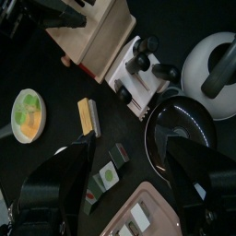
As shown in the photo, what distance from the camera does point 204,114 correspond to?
0.24 meters

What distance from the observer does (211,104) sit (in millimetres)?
255

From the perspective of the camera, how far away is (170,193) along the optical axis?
0.29 meters
